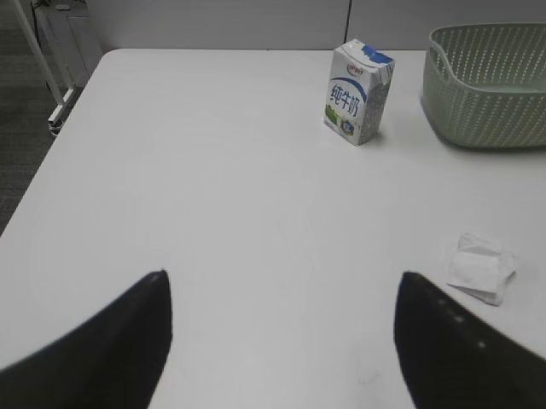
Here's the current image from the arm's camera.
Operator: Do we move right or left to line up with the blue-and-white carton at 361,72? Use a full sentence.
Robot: Measured against the claw, the blue-and-white carton at 361,72 lies right.
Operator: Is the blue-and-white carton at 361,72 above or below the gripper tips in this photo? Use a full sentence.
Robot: The blue-and-white carton at 361,72 appears above the gripper tips in the photo.
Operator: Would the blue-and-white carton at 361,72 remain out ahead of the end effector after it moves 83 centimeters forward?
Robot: no
